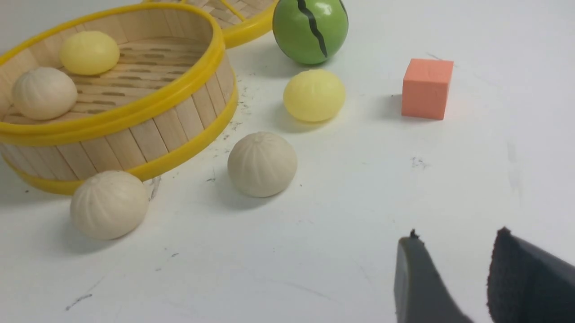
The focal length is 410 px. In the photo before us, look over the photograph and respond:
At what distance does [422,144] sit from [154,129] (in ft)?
0.68

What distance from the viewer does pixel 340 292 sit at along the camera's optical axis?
0.776ft

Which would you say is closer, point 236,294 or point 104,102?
point 236,294

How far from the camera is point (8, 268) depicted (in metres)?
0.28

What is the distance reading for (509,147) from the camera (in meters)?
0.30

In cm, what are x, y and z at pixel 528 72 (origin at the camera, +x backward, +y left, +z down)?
(-36.4, -20.6, -8.6)

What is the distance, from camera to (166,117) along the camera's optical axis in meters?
0.31

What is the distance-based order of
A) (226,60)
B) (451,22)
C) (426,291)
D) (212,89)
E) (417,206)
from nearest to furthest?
(426,291) → (417,206) → (212,89) → (226,60) → (451,22)

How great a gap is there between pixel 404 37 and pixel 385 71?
0.07 meters

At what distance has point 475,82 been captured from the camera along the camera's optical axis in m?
0.36

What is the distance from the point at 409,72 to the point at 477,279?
17.1 cm

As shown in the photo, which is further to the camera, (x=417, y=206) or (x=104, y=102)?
(x=104, y=102)

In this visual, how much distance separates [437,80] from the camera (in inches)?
12.37

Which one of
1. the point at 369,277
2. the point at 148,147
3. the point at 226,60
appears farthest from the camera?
the point at 226,60

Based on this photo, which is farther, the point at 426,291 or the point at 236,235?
the point at 236,235

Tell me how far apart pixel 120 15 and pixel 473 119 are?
0.37m

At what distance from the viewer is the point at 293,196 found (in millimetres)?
296

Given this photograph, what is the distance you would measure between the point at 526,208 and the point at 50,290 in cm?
31.1

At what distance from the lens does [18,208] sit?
12.97 inches

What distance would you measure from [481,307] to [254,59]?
33.9 centimetres

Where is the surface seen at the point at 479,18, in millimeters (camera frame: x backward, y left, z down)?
(-448, -201, -165)

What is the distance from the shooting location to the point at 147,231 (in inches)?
11.49

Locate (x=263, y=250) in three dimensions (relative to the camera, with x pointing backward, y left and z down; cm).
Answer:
(-26.6, 2.1, 5.3)
